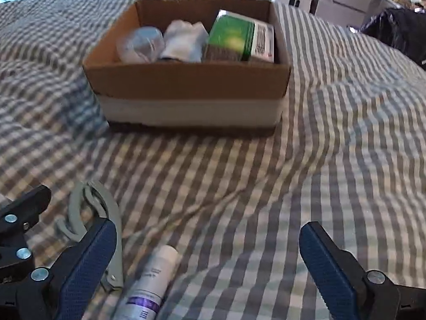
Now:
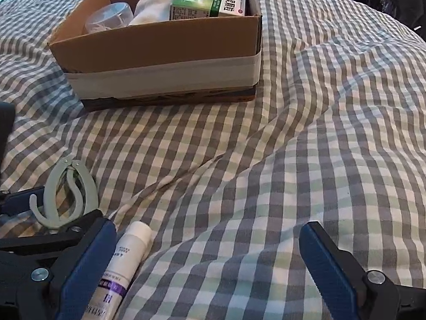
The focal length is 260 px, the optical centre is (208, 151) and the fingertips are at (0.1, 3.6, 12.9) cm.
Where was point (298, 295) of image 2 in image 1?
[310, 316]
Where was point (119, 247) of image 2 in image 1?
[151, 268]
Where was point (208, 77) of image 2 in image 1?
[235, 115]
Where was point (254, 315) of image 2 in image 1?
out of view
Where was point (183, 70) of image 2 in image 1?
[213, 107]
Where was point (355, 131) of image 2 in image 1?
[362, 176]
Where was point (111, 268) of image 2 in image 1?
[144, 287]
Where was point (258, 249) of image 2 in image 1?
[278, 278]
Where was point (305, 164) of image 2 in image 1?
[319, 205]
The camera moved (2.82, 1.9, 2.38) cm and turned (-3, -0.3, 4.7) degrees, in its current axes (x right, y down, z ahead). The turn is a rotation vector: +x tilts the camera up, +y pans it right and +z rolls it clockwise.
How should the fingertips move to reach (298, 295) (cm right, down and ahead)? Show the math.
Same point in image 1: (310, 316)
Lens distortion: too large to triangulate
Estimated depth: about 11.5 cm
Right of the camera: about 4.7 cm
Down from the camera: about 7.5 cm
From the fingertips = (right, down, depth) - fingertips = (4.7, 7.5, 11.5) - (0.1, 3.6, 12.9) = (4.6, 3.9, -1.4) cm
Is that point where the fingertips would close? no
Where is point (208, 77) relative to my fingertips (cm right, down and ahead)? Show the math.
Same point in image 1: (235, 115)
Lens distortion: small
With the camera's turn undone = (235, 115) rotated by (3, 0.3, -4.7) degrees = (233, 99)
Shift in x = 233 - 208 = 25 px
Pixels from centre = 233 - 208 = 25 px
Depth = (focal length * move right - pixels from centre * move ahead) / shift = (260 * 2.82 - 25 * 2.38) / 25 = (733.2 - 59.5) / 25 = 673.7 / 25 = 26.9 cm
Right of the camera: about 0.0 cm
Down from the camera: about -7.9 cm
From the fingertips = (right, down, depth) - fingertips = (0.0, -7.9, 26.9) - (0.1, 3.6, 12.9) = (-0.1, -11.5, 14.0) cm
Is that point where the fingertips would close? no
